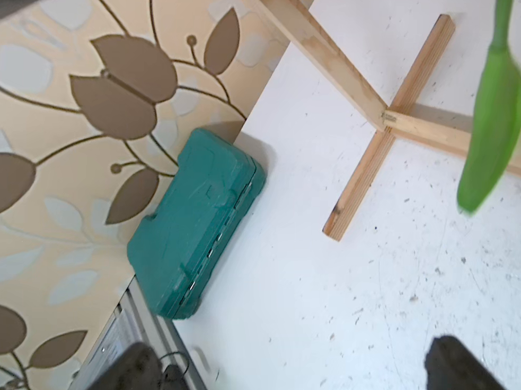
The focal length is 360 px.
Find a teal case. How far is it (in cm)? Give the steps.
Position in the image: (180, 239)
Opposite edges: (148, 303), (232, 145)
Size in the image = sqrt((232 - 148)^2 + (303 - 145)^2) = 179 px
Real size ≈ 24.2 cm
Depth = focal length * real size / size in the image = 360 * 24.2 / 179 = 48.7 cm
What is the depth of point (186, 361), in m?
0.464
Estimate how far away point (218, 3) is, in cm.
58.8
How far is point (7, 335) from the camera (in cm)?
55.9
